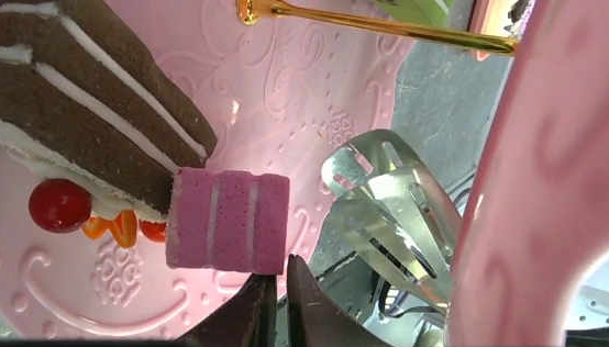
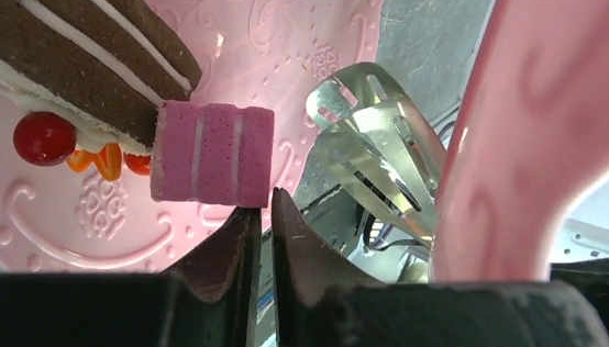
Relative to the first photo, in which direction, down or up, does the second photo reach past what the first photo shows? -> down
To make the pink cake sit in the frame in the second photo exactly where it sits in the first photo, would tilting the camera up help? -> yes
